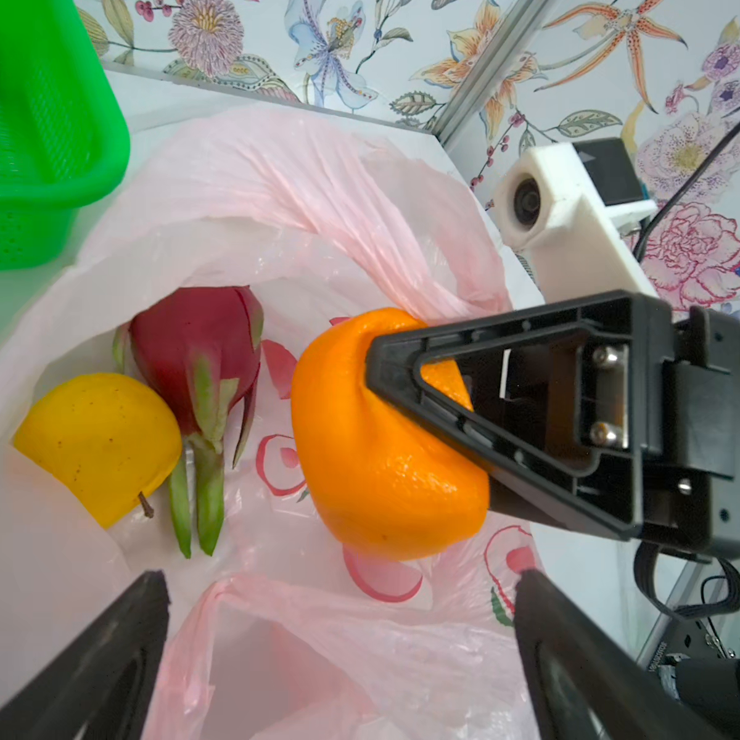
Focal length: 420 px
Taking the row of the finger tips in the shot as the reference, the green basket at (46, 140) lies above it.
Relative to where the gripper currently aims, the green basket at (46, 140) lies 22.7 centimeters left and 8.6 centimeters up.
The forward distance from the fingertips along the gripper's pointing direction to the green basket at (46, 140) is 30.3 centimeters.
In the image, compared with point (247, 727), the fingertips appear higher.
